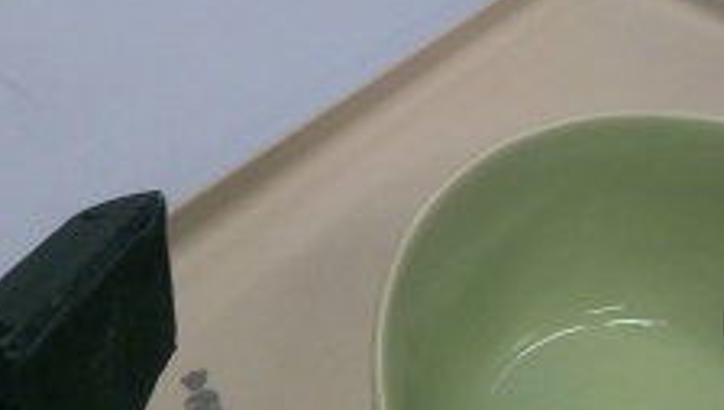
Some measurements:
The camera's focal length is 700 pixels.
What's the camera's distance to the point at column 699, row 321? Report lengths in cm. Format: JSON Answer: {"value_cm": 17.2}
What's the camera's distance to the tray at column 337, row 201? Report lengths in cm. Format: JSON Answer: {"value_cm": 21.6}
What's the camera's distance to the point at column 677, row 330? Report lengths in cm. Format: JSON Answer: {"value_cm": 17.5}
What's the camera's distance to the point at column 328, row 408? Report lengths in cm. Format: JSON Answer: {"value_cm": 17.5}
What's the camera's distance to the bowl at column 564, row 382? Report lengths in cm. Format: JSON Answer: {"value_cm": 17.8}
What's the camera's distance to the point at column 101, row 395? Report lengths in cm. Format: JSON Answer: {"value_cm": 7.5}
